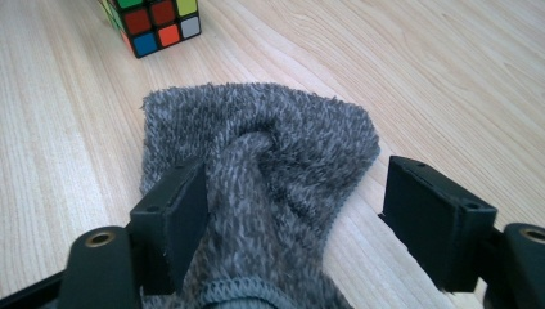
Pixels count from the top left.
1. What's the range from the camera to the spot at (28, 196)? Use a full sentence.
From where the picture was taken, the spot at (28, 196) is about 15.1 cm away.
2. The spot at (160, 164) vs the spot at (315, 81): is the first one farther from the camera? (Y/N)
N
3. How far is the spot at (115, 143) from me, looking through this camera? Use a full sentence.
The spot at (115, 143) appears at a camera distance of 17.1 cm.
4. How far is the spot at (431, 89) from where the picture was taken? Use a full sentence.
The depth of the spot at (431, 89) is 22.4 cm.
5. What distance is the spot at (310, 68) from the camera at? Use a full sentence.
The z-distance from the camera to the spot at (310, 68) is 22.2 cm.
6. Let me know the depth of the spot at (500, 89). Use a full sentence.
From the viewpoint of this photo, the spot at (500, 89) is 23.3 cm away.
